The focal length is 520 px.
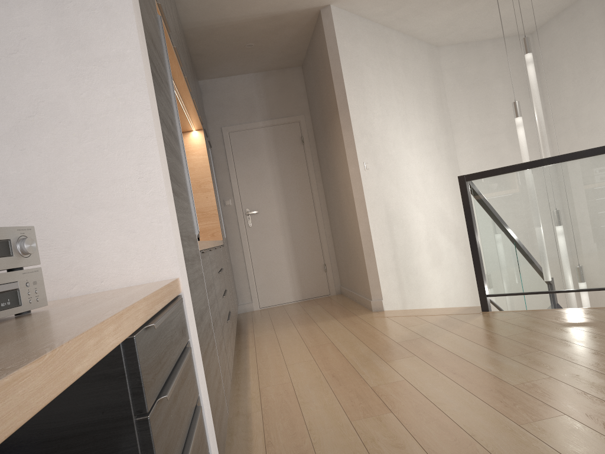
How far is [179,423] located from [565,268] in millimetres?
3112

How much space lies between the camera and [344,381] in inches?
108

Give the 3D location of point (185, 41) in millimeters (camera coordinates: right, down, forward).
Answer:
(-968, -1537, 4347)

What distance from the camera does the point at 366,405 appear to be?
2323 mm

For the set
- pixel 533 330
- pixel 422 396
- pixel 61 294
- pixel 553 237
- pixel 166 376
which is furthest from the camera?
pixel 553 237

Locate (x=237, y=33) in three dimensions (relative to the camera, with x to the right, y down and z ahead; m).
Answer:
(-0.60, -1.78, 4.84)

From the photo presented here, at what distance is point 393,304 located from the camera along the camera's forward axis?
15.3 feet

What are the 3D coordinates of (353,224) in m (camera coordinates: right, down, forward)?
(0.47, -0.02, 4.83)

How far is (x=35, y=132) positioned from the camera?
4.60 ft

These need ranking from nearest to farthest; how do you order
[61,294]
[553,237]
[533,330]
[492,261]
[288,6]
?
1. [61,294]
2. [533,330]
3. [553,237]
4. [492,261]
5. [288,6]

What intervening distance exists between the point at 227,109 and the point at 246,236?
1.48 meters

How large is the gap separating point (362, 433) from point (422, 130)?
4.20 meters

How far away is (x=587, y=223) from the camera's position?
132 inches

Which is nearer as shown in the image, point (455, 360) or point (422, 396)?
point (422, 396)

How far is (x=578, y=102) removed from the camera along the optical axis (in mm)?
5839

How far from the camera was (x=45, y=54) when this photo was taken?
55.5 inches

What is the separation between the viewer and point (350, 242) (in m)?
5.10

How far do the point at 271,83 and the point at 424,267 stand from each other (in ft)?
8.98

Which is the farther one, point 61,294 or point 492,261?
point 492,261

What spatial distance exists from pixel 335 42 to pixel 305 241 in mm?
2347

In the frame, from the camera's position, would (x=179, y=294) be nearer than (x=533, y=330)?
Yes

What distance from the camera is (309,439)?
6.77ft

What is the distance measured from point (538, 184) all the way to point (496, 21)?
10.0 ft
